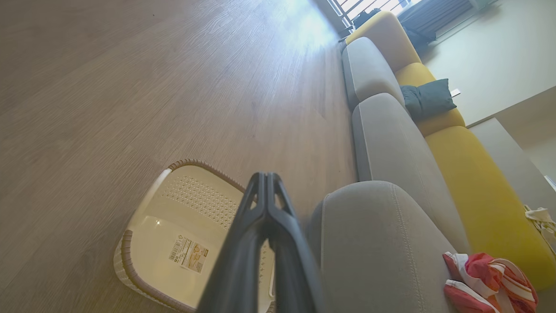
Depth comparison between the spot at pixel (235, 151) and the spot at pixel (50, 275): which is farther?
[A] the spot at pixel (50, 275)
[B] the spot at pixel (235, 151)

B

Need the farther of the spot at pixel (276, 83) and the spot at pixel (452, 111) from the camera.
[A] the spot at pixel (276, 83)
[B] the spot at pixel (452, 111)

B

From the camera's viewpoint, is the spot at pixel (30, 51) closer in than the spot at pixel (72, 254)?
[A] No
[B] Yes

A

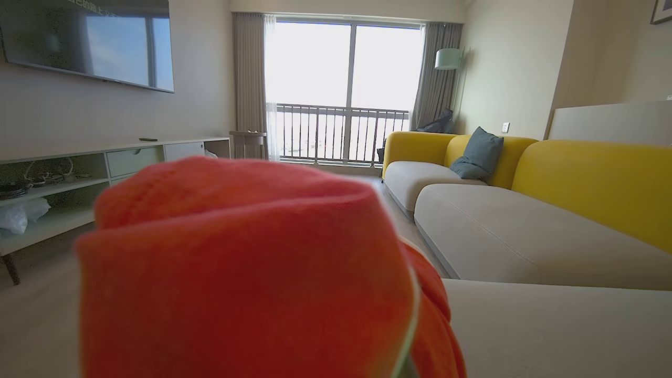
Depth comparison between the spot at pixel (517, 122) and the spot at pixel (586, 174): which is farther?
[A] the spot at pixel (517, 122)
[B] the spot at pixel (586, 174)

A

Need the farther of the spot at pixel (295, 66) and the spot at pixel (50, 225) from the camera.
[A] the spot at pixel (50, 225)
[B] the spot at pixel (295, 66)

B

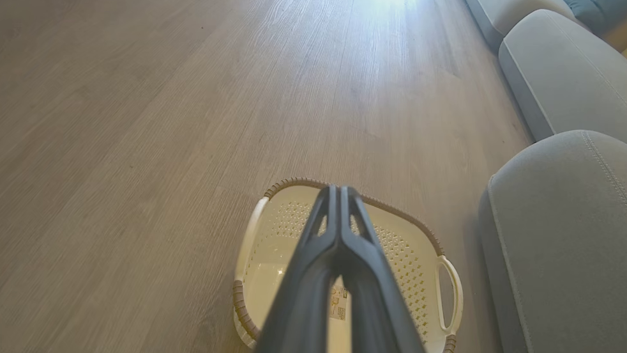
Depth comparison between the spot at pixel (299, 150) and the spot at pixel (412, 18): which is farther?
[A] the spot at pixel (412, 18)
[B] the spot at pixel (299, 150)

A

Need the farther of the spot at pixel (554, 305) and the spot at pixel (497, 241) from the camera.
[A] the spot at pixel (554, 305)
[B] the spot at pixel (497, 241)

B

